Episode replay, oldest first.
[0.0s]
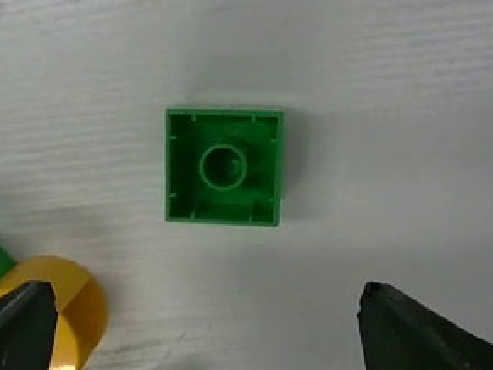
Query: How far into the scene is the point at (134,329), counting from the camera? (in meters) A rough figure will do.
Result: 0.22 m.
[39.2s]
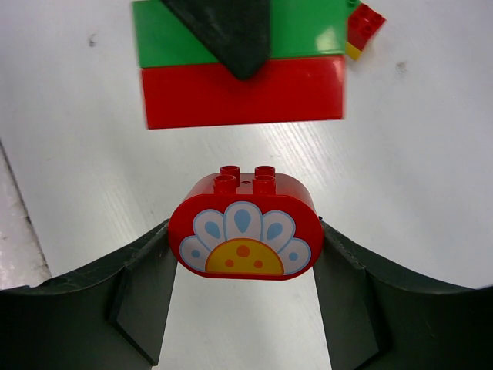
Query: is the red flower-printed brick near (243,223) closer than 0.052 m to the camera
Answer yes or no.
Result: No.
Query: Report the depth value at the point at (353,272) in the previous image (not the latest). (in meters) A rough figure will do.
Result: 0.21 m.
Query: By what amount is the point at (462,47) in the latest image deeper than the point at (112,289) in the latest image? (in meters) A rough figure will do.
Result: 0.26 m.
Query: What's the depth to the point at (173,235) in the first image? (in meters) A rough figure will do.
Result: 0.21 m.
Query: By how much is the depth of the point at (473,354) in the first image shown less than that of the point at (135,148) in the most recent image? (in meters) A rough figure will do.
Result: 0.23 m.
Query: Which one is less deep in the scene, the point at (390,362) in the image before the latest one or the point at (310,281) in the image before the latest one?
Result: The point at (390,362) in the image before the latest one.
